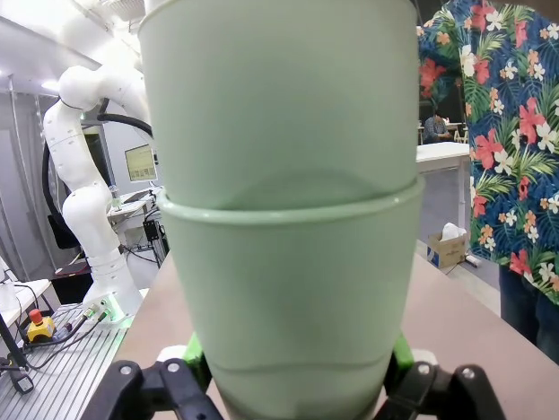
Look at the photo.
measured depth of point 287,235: 6.4 cm.
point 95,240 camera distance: 77.4 cm.
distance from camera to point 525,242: 49.3 cm.
